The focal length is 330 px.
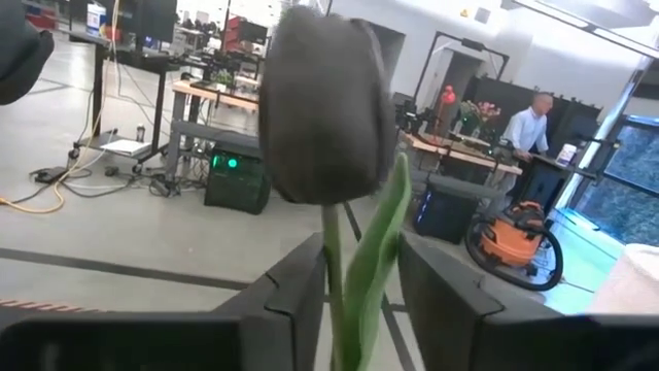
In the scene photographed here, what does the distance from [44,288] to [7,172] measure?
1286 millimetres

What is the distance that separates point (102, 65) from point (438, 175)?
315.4 cm

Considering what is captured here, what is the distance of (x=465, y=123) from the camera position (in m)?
3.33

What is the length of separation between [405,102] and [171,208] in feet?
8.59

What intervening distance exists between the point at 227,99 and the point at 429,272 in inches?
107.53

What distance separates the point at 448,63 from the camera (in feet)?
11.92

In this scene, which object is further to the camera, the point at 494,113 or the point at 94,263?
the point at 494,113

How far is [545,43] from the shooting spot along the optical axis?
3.78 metres

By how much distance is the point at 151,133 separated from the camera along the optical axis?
3.16 metres

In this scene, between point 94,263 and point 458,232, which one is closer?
point 94,263

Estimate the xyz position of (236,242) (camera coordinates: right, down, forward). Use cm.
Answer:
(-64.7, 38.6, 230.2)

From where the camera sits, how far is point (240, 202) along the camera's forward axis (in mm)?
2712

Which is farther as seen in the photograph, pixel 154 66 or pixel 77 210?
pixel 154 66

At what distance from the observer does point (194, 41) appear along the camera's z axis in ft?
9.70

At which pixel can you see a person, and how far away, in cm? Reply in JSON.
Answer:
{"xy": [530, 130], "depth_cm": 334.3}

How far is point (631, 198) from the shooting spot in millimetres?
4102

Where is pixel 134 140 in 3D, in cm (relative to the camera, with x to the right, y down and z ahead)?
(-180.0, -42.2, 305.2)

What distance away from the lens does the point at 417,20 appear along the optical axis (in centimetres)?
371.1

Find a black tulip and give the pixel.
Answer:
[328, 103]
